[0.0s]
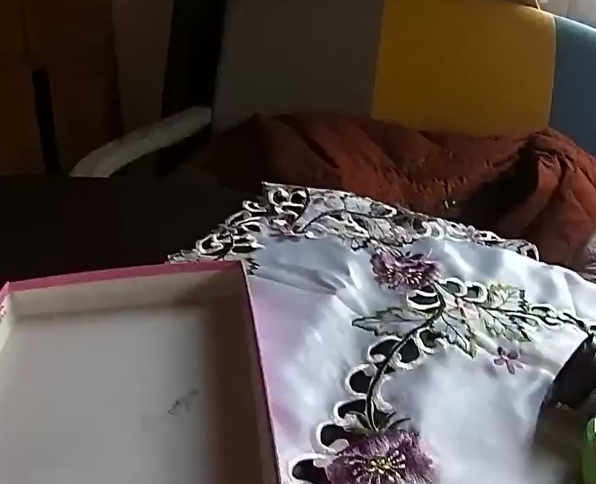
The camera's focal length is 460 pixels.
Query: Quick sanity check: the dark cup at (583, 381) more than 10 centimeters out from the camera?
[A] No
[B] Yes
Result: [B]
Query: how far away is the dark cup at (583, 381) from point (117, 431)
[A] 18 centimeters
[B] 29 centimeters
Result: [B]
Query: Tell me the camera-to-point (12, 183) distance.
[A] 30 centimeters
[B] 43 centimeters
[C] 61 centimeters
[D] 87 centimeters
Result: [C]
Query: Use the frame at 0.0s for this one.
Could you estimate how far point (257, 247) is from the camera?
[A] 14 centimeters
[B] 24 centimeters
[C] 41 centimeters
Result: [C]
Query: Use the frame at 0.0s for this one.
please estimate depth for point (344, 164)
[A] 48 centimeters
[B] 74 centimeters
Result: [B]
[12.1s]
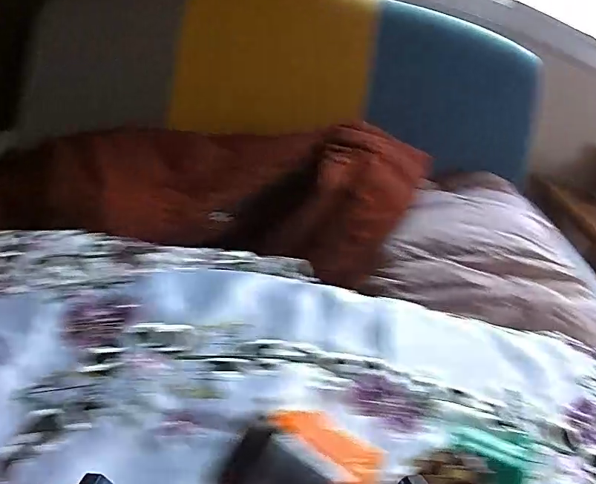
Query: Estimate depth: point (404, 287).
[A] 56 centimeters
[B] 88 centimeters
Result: [A]
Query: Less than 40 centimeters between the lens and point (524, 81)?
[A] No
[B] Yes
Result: [A]
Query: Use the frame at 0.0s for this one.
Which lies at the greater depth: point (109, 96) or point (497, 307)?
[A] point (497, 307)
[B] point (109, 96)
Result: [B]
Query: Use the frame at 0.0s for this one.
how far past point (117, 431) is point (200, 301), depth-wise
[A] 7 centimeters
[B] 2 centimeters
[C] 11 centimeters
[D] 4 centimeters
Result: [C]
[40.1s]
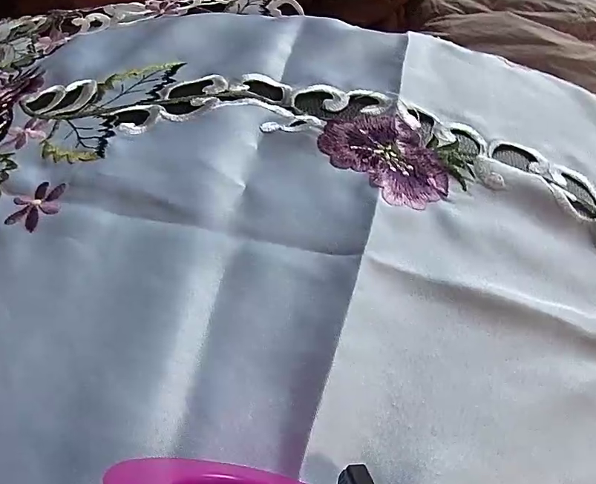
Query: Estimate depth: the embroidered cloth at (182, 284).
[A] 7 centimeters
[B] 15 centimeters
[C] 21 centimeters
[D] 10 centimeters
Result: [B]
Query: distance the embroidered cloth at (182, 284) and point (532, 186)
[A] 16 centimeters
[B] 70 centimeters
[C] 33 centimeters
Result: [A]
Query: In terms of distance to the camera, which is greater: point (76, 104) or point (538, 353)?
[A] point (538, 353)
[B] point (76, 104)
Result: [B]
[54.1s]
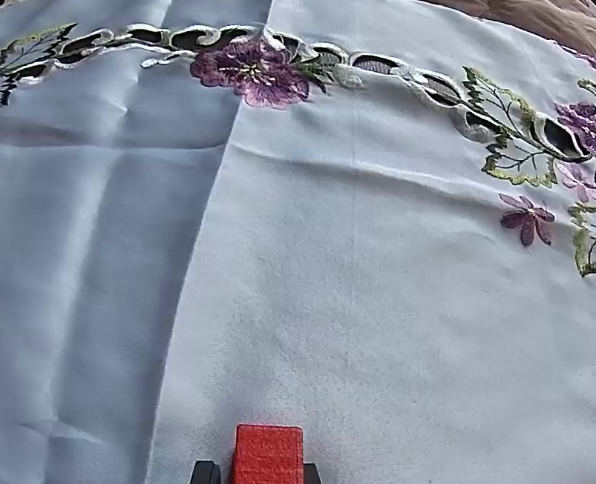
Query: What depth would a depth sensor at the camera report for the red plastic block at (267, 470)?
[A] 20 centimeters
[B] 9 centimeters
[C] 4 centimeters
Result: [B]
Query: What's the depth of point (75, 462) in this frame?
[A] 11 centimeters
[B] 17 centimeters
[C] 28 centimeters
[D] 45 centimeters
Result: [A]
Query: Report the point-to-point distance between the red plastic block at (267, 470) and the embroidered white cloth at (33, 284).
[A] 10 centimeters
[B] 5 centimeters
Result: [A]
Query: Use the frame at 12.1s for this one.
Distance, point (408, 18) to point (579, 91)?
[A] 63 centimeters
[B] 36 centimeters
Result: [A]
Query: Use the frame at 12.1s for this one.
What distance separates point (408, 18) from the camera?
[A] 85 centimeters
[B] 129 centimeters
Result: [A]
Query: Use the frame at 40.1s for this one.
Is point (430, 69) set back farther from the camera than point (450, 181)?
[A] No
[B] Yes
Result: [B]
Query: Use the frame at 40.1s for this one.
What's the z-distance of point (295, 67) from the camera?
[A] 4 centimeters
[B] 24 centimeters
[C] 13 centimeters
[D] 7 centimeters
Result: [B]
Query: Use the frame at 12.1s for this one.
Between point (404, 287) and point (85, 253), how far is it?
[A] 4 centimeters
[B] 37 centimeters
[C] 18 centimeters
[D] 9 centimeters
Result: [B]
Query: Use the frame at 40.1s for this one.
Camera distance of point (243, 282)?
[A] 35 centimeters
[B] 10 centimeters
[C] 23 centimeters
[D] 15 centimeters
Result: [D]
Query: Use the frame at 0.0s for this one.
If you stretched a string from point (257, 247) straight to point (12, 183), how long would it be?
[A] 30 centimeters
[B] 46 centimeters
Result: [B]
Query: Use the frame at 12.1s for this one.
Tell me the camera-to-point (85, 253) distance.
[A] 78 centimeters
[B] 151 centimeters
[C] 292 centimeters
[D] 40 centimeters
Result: [D]
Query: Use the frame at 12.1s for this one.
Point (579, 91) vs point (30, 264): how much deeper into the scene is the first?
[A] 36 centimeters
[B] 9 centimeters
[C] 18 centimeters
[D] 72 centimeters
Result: [D]
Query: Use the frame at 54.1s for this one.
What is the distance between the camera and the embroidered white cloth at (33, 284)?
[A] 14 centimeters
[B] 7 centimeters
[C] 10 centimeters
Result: [A]
